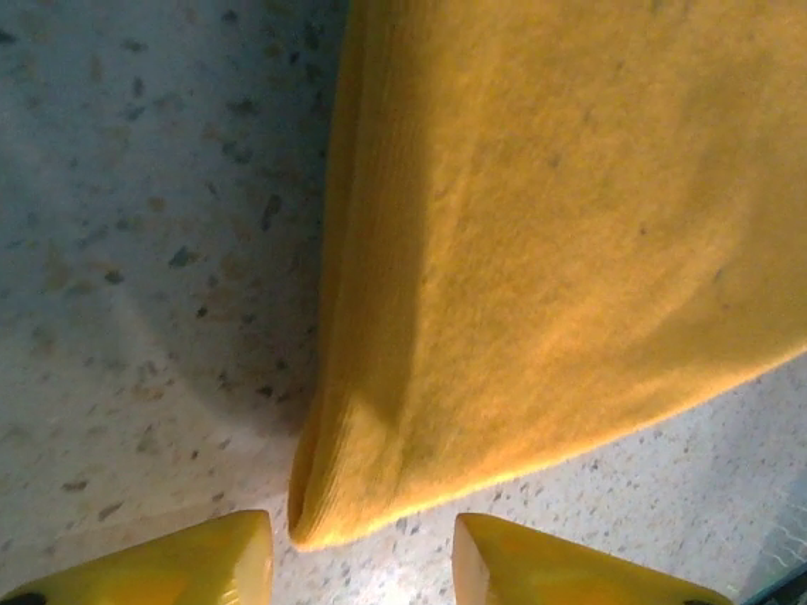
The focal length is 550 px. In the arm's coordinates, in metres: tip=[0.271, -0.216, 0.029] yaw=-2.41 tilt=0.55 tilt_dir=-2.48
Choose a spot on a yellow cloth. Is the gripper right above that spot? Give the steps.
Yellow cloth: pixel (567, 254)
Where the gripper would land: (360, 540)
Offset right in the picture ≈ 0.039 m
Offset up in the picture ≈ 0.043 m
Picture right, in the arm's axes = (cos(yaw), sin(yaw)) = (cos(-2.41), sin(-2.41)) = (-0.744, -0.668)
Picture up, in the arm's axes = (-sin(yaw), cos(yaw)) = (0.668, -0.744)
Move = offset right · picture right + offset up · picture up = 0.039 · (-0.744, -0.668) + 0.043 · (0.668, -0.744) = (0.000, -0.058) m
New position = tip + move = (0.271, -0.216) + (0.000, -0.058) = (0.271, -0.274) m
Length of the move = √(0.000² + (-0.058)²) = 0.058 m
Lined up (within 0.02 m)? 0.058 ≥ 0.02, so no
